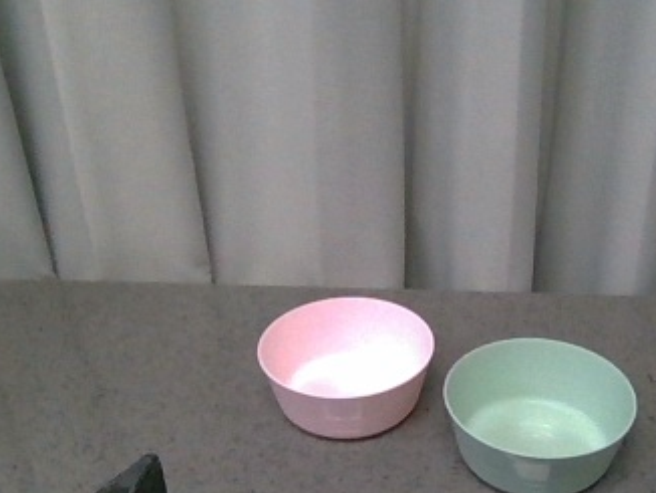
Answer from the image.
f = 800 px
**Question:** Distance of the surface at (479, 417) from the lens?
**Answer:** Around 51.8 centimeters

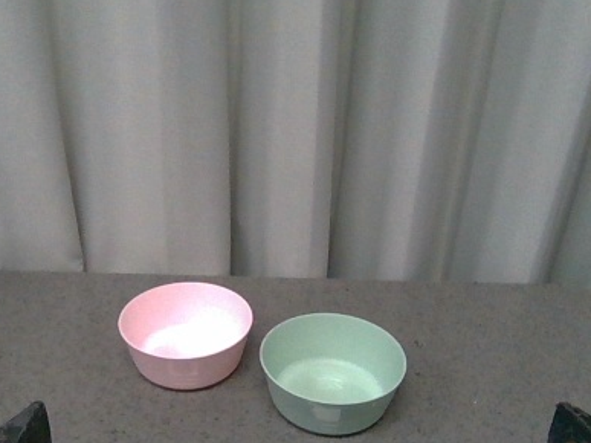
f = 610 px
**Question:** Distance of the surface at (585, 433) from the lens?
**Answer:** Around 9.2 centimeters

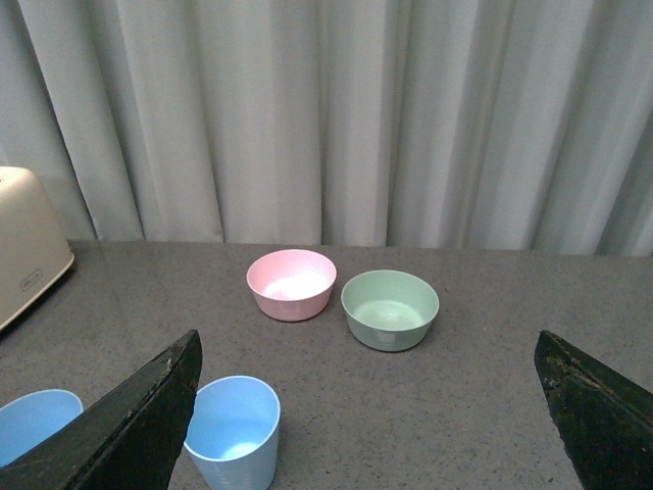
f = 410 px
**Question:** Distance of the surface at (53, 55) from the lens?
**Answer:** Around 53.5 centimeters

